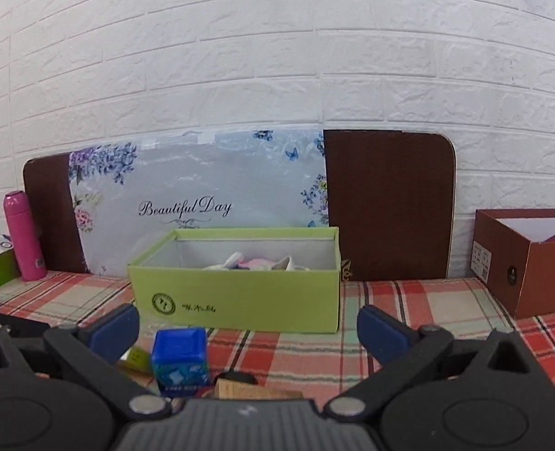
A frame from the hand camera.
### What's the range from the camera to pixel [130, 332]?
About 111 millimetres.

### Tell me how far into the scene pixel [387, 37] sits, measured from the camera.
About 465 millimetres.

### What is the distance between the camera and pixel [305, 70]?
About 498 millimetres.

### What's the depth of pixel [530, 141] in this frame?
About 469 millimetres.

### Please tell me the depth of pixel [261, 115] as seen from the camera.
About 526 millimetres.

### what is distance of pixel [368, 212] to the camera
About 520 millimetres.

